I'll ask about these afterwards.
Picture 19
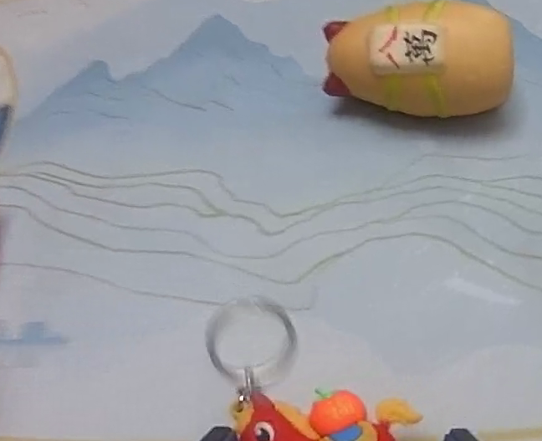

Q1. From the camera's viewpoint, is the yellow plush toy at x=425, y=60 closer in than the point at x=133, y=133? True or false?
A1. True

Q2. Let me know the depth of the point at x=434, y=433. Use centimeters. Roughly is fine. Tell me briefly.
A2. 18 cm.

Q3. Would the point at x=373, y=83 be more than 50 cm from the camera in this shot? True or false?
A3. False

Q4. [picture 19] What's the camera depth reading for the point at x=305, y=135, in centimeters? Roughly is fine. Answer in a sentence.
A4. The point at x=305, y=135 sits about 26 cm away.

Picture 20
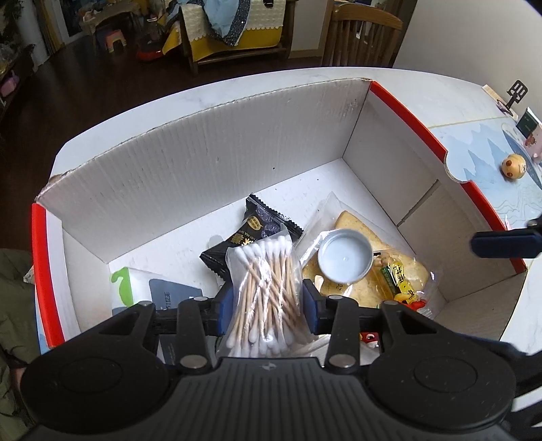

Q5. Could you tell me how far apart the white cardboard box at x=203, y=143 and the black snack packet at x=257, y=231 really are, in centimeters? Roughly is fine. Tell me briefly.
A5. Just about 8 cm.

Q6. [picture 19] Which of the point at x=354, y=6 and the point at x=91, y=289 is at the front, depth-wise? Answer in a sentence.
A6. The point at x=91, y=289 is nearer the lens.

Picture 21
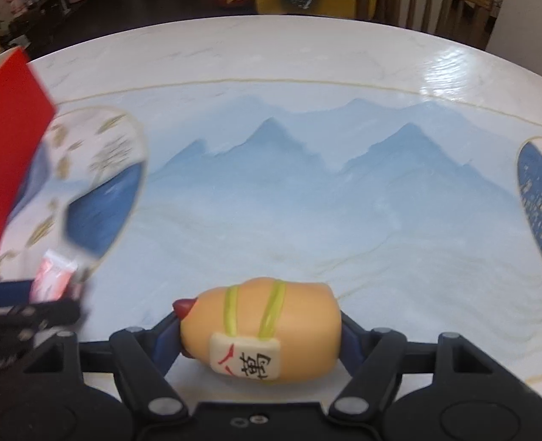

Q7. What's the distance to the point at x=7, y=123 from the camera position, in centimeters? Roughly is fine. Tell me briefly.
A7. Estimated at 23 cm.

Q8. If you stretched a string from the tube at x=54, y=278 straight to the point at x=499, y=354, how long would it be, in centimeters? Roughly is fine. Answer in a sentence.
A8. They're about 31 cm apart.

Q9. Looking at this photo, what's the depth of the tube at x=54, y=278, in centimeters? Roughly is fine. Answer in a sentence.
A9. The tube at x=54, y=278 sits about 17 cm away.

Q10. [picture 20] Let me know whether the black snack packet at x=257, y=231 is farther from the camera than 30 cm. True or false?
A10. False

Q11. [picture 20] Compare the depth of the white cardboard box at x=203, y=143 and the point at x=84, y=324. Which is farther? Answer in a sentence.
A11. I'd go with the white cardboard box at x=203, y=143.

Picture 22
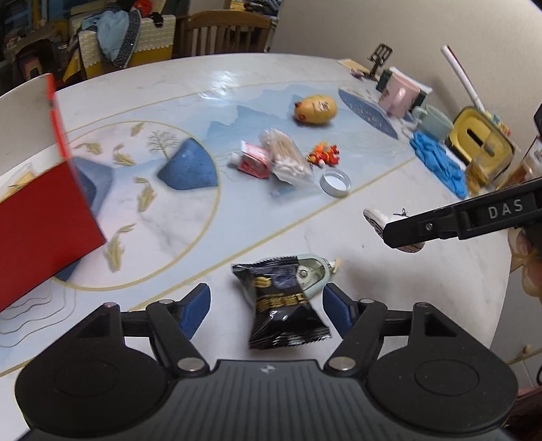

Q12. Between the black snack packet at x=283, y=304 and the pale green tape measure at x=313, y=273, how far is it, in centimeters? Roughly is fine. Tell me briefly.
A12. About 8 cm, straight-line.

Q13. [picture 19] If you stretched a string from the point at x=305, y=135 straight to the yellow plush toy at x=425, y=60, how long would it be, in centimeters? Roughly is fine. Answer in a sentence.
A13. That's roughly 6 cm.

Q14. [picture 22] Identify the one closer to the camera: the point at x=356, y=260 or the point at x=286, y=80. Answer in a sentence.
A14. I'd say the point at x=356, y=260.

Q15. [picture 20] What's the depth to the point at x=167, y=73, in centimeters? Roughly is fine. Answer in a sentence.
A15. Its depth is about 157 cm.

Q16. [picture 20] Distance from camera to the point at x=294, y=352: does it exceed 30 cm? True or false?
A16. False

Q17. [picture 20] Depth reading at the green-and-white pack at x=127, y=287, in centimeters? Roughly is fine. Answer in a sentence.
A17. It's about 14 cm away.

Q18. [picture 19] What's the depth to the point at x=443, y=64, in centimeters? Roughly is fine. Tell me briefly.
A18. Close to 22 cm.

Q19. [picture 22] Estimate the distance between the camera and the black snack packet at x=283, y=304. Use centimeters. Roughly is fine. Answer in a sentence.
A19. The black snack packet at x=283, y=304 sits about 16 cm away.

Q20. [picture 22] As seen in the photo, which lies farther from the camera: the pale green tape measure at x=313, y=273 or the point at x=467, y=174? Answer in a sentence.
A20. It's the point at x=467, y=174.

